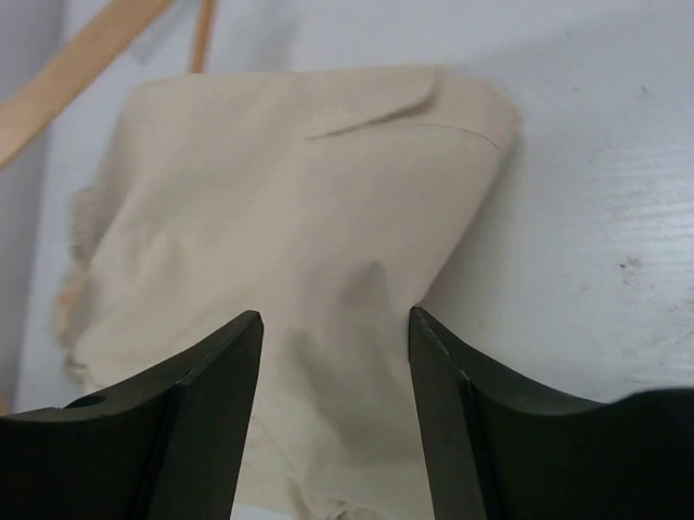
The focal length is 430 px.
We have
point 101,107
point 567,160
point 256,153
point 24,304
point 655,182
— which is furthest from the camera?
point 24,304

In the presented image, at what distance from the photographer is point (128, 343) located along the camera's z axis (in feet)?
0.884

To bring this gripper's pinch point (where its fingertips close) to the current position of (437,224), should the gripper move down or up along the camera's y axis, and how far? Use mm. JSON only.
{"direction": "up", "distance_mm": 37}

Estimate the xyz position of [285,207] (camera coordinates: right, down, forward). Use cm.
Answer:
(-3.3, -2.9, 22.5)

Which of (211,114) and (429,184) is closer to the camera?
(429,184)

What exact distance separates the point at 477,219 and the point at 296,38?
223mm

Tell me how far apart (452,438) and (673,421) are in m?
0.058

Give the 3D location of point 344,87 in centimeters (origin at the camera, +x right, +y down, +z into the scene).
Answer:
(-0.3, -9.2, 22.3)

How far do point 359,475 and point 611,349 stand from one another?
12.8 cm

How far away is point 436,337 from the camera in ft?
0.362

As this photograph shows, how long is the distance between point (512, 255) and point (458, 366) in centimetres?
14.8

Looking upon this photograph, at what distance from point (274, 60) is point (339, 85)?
0.167 m

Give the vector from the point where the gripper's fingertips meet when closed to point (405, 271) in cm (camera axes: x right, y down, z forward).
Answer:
(3.0, -1.6, 4.5)

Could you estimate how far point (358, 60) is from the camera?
30.3 centimetres

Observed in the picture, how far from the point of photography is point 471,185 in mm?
198

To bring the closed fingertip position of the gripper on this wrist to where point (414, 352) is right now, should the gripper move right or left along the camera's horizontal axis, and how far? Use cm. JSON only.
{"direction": "right", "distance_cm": 2.5}

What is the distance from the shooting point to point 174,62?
463mm

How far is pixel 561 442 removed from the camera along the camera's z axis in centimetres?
4.6

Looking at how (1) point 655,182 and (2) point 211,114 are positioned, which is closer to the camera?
(1) point 655,182

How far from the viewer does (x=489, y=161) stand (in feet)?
0.656

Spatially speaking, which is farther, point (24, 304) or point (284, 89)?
point (24, 304)

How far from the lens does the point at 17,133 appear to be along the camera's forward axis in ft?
0.733

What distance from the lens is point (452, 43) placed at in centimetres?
25.9

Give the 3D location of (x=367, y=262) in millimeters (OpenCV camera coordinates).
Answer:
(8, 0, 198)

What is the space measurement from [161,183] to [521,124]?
0.204 m

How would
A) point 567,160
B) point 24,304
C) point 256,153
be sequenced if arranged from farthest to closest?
point 24,304, point 256,153, point 567,160

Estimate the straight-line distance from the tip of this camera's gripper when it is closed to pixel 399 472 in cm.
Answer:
9.6
